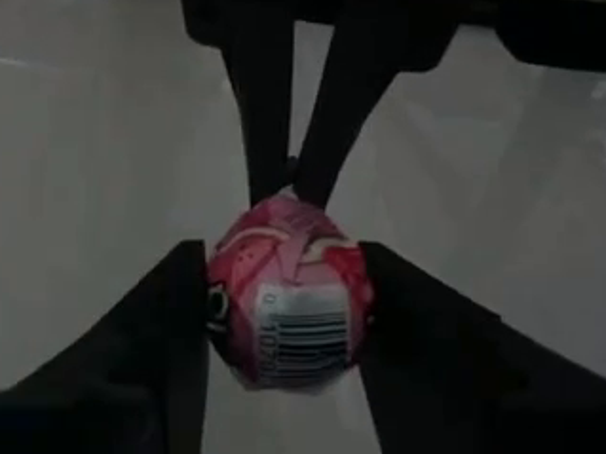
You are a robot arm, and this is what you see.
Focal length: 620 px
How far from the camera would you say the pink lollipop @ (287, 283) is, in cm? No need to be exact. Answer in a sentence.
The pink lollipop @ (287, 283) lies at roughly 8 centimetres from the camera.

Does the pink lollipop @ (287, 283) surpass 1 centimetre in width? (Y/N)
Y.

